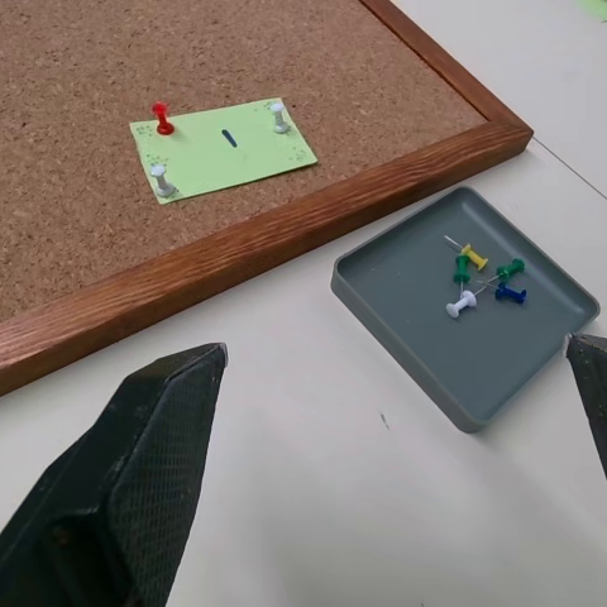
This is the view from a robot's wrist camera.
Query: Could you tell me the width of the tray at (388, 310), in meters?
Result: approximately 0.089 meters
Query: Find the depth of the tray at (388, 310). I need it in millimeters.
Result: approximately 213 millimeters
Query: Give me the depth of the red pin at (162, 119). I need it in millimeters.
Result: approximately 223 millimeters
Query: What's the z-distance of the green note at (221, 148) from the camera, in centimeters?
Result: approximately 22.9 centimeters
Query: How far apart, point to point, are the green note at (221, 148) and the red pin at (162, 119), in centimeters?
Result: approximately 2.9 centimeters
